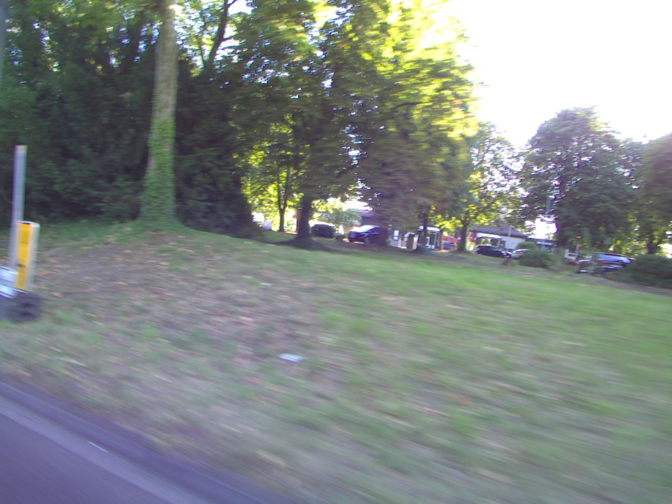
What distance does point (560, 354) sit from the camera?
502cm

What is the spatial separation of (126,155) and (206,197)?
2809 mm

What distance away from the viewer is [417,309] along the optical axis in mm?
6218

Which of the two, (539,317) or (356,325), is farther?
(539,317)

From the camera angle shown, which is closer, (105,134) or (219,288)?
(219,288)

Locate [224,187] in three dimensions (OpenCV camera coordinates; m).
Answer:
(-3.66, -2.05, 13.53)

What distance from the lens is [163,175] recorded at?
9.95 m

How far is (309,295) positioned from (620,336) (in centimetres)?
425

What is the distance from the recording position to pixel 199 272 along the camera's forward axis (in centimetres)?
767

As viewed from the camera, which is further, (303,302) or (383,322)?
(303,302)

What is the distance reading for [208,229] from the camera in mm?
12756

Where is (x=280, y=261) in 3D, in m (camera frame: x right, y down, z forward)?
(-1.14, 0.19, 8.46)

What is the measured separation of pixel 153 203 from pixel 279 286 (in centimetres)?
486

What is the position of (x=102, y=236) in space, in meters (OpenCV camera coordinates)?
(-5.55, -0.36, 9.61)

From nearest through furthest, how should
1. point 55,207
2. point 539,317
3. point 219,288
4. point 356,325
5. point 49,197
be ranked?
point 356,325
point 539,317
point 219,288
point 49,197
point 55,207

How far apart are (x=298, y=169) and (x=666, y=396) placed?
48.8 ft

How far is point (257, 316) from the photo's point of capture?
5.85 meters

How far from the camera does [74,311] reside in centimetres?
575

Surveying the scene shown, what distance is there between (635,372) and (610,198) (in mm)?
40060

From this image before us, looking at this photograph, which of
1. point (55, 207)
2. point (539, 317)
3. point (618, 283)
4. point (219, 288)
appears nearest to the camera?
point (539, 317)

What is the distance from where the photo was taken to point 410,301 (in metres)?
6.49

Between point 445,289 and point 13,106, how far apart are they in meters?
12.3

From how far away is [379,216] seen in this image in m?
12.9
